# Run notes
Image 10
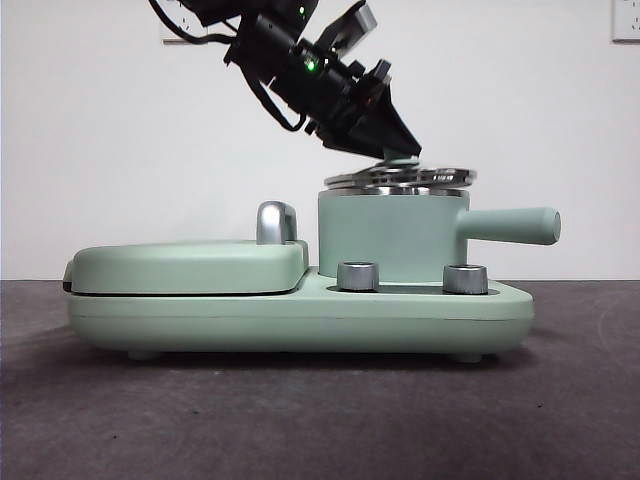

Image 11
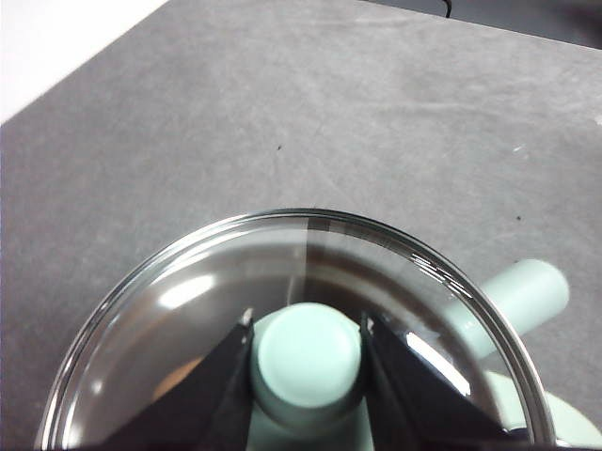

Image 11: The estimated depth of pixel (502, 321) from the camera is 156 mm.
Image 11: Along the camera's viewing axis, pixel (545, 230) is 393 mm out.
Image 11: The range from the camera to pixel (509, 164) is 448 mm.
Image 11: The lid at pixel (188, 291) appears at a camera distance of 173 mm.
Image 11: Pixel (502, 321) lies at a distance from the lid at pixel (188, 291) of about 121 mm.
